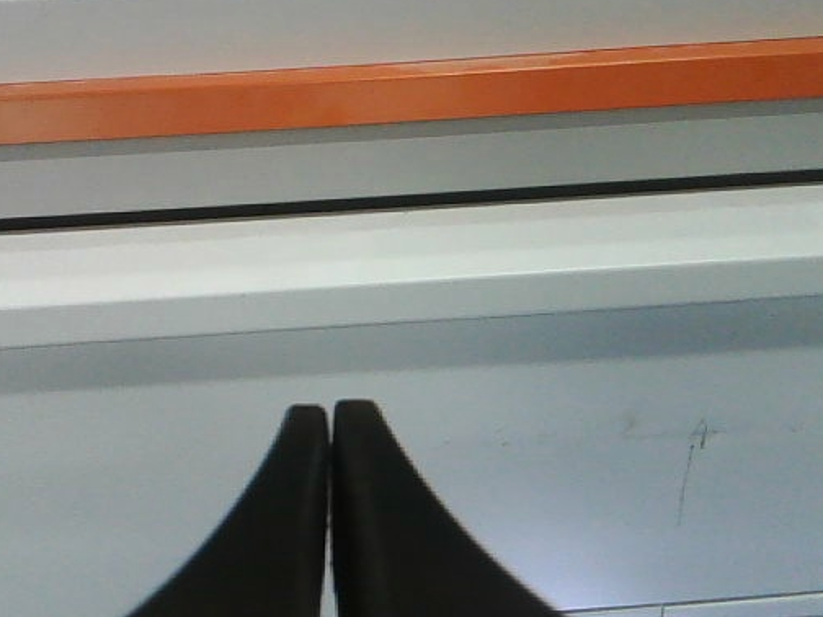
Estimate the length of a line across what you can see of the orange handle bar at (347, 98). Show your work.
True size ≈ 2.6 cm
Edges: (346, 65), (349, 124)
Size in the image = √((349 - 346)² + (124 - 65)²) = 59 px
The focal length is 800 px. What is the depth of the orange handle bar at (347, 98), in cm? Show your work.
Distance = focal length × true size / size in the image = 800 × 2.6 / 59 = 35.3 cm
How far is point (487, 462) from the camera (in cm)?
38.5
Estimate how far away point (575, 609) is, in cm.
42.3
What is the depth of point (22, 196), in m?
0.373
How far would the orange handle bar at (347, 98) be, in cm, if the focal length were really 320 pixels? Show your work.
Distance = focal length × true size / size in the image = 320 × 2.6 / 59 = 14.1 cm
